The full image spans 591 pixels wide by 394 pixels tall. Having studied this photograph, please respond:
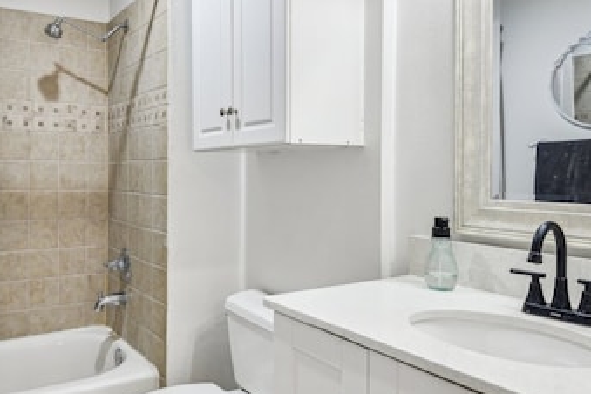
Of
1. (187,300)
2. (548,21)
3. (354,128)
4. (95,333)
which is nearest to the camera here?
(548,21)

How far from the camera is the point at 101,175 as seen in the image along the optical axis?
2.61 m

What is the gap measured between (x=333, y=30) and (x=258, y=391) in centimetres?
127

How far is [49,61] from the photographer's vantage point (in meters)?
2.39

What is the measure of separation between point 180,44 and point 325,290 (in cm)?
129

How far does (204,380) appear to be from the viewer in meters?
2.19

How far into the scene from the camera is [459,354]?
931mm

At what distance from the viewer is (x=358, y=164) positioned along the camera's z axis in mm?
1695

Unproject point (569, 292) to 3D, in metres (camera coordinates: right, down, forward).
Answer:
(0.60, 0.21, 1.27)

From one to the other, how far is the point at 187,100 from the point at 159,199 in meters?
0.46

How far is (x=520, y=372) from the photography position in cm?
87

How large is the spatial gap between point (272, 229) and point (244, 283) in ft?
1.19

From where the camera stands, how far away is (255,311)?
1.77 meters

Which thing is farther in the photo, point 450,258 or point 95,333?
point 95,333

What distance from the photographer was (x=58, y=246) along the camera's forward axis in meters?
2.48

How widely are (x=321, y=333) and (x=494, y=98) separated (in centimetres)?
78

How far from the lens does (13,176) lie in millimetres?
2316

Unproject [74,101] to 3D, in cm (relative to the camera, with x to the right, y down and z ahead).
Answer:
(-124, -53, 249)

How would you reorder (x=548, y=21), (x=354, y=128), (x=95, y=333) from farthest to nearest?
1. (x=95, y=333)
2. (x=354, y=128)
3. (x=548, y=21)

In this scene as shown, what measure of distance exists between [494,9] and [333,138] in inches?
21.3

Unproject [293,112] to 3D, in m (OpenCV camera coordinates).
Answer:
(-0.02, -0.26, 1.50)

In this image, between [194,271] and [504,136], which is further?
[194,271]
